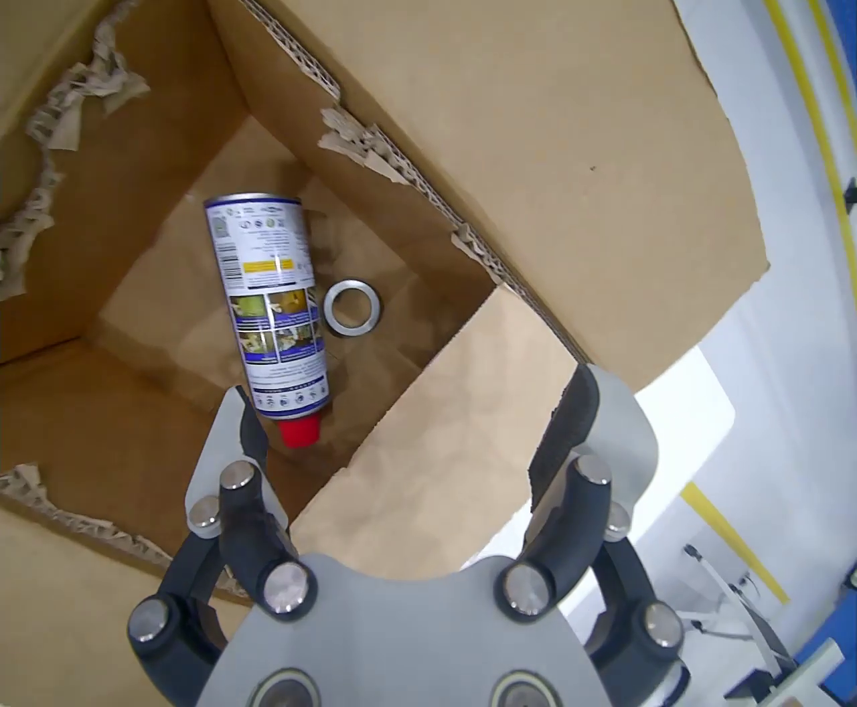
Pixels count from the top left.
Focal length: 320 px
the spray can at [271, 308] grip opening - 2.4 inches
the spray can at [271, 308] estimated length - 7.9 inches
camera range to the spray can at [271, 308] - 9.0 inches
